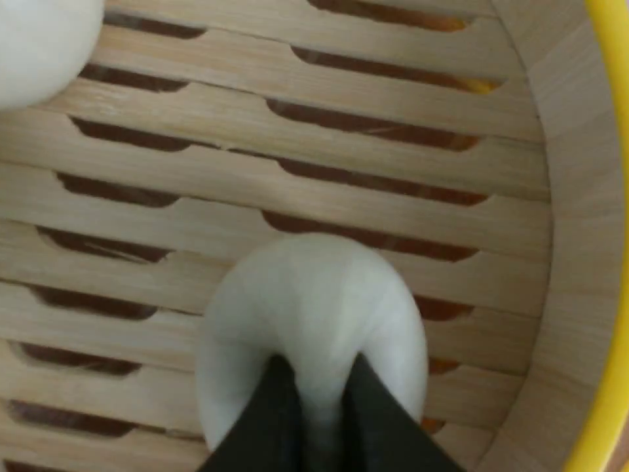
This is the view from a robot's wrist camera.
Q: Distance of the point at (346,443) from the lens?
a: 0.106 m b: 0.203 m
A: a
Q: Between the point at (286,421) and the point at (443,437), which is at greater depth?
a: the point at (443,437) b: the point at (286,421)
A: a
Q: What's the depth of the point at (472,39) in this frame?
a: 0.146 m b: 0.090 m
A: a
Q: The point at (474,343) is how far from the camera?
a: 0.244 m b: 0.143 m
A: b
